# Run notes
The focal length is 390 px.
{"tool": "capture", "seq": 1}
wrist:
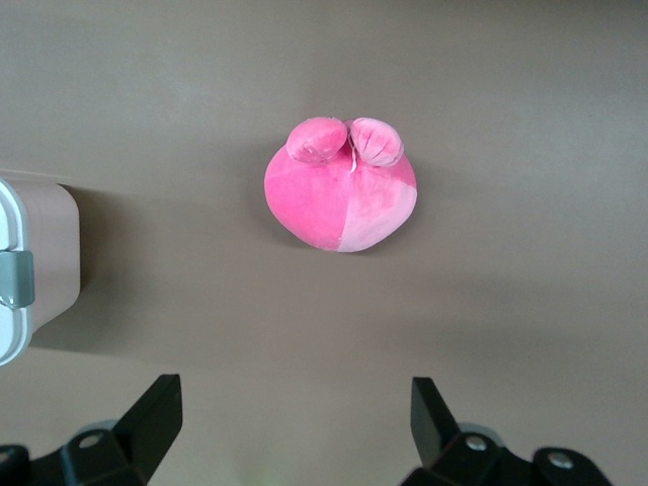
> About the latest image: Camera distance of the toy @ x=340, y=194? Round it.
0.41 m or so.
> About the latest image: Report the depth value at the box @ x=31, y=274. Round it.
The depth is 0.43 m.
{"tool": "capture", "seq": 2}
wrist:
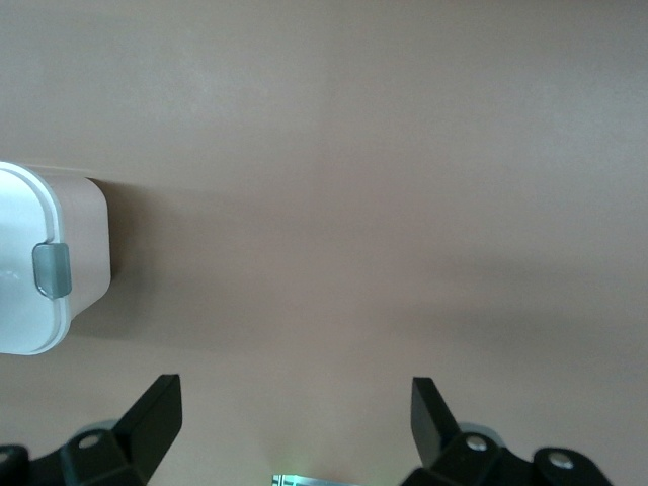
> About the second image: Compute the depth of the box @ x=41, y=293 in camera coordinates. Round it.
Close to 0.45 m.
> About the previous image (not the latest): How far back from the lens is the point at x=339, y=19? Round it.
About 0.51 m from the camera.
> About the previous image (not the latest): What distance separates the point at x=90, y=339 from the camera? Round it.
It's 0.61 m away.
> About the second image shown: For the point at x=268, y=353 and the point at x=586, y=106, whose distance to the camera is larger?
My answer is the point at x=268, y=353.
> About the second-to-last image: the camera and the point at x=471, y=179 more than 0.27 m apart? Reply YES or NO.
YES
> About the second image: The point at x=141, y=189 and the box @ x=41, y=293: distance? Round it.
Roughly 0.20 m in a straight line.
